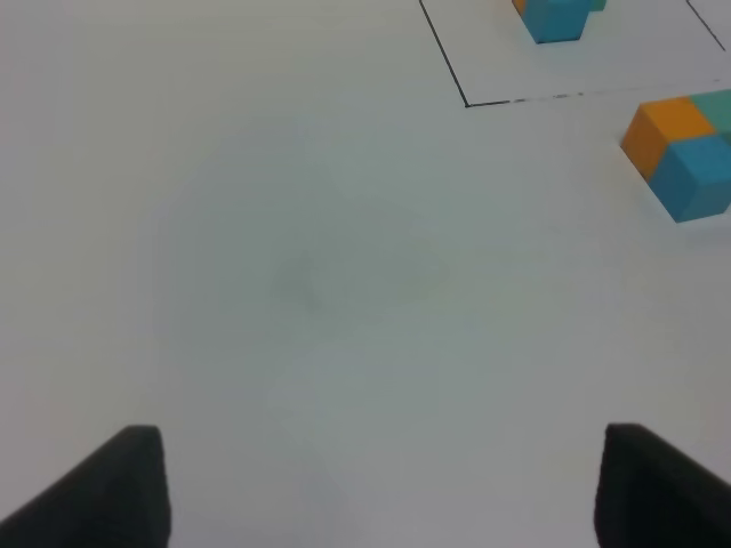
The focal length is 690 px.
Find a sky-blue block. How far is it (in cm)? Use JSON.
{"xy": [691, 179], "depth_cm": 45.1}
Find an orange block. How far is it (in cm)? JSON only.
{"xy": [668, 120], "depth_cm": 48.1}
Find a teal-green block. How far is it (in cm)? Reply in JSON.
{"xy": [714, 105], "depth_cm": 49.2}
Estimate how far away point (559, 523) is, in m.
0.345
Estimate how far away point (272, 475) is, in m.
0.351
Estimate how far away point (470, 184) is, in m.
0.484
